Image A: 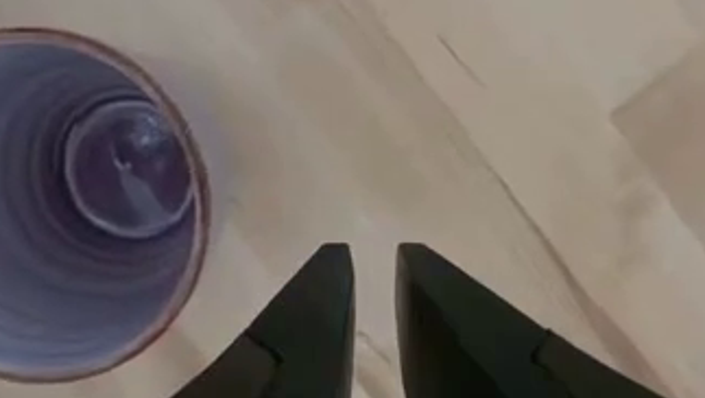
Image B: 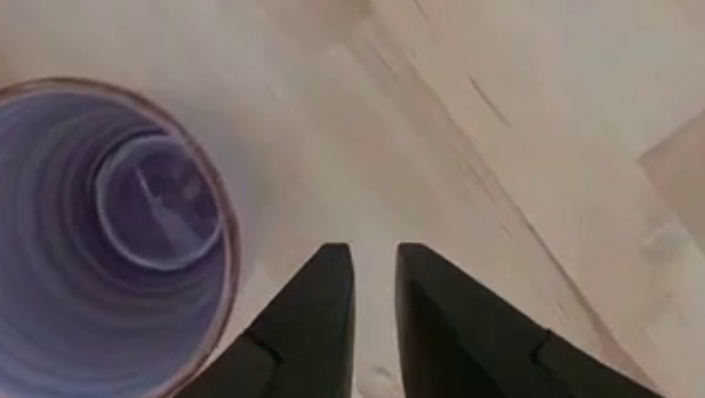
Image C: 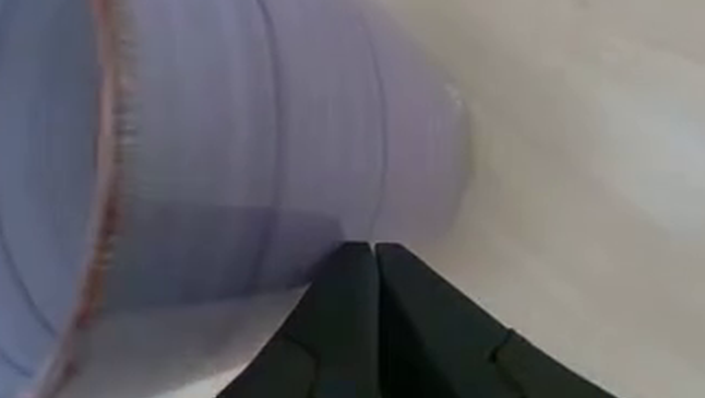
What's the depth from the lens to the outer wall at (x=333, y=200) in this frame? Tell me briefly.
I'd estimate 0.113 m.
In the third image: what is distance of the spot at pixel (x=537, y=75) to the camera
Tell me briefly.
Approximately 0.157 m.
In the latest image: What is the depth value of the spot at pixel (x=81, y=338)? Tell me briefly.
Close to 0.084 m.
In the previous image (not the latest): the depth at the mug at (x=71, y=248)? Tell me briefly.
Looks like 0.243 m.
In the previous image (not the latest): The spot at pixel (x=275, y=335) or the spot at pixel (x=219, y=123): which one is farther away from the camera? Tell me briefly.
That's the spot at pixel (x=219, y=123).
